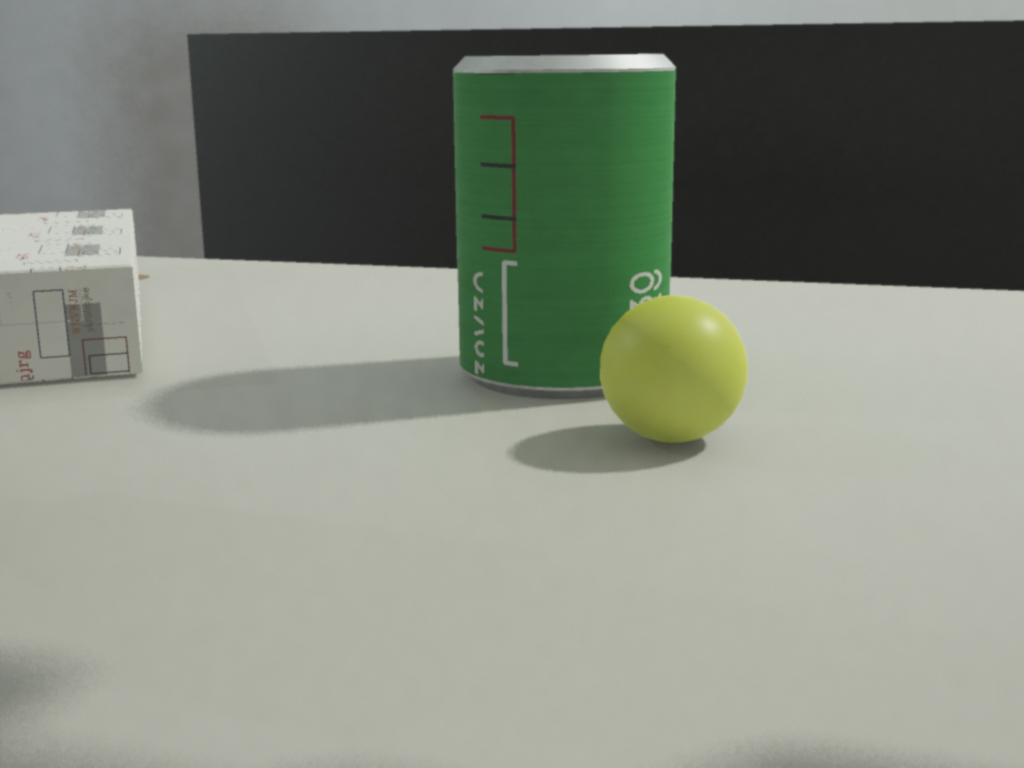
which is deeper the ball at pixel (673, 369) or the can at pixel (558, 212)
1: the can
2: the ball
1
distance from camera to point (535, 299)?
1: 19.3 cm
2: 38.9 cm
2
Tell me the distance from the viewpoint to point (540, 185).
1: 10.0 cm
2: 15.6 cm
3: 37.9 cm
4: 24.3 cm
3
